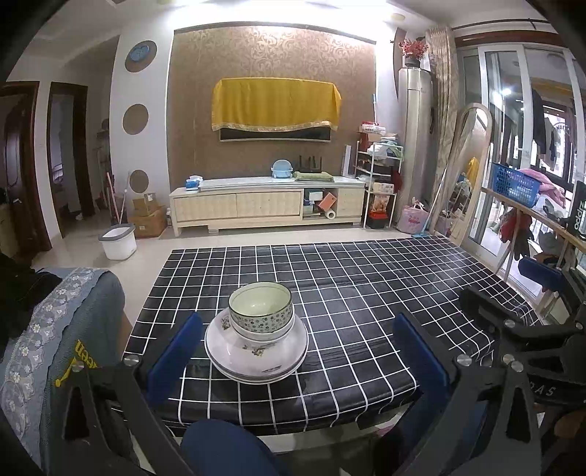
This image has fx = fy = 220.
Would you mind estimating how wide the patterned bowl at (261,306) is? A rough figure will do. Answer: It's about 85 mm across.
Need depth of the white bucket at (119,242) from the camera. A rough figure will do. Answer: Maybe 1192 mm.
